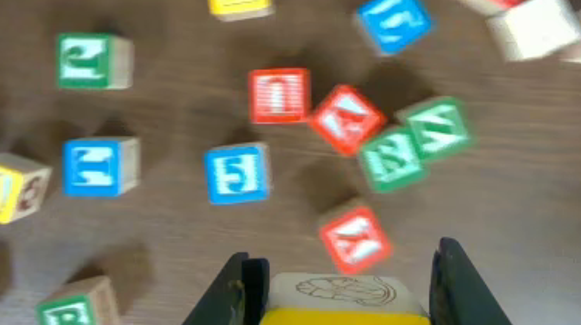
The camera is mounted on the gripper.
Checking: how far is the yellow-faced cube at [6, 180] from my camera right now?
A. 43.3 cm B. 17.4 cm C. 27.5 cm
C
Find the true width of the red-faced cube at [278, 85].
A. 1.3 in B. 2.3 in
A
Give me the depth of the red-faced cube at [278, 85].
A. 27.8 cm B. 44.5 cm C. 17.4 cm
A
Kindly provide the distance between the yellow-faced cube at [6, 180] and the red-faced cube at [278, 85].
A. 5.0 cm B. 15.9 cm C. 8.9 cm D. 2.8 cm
B
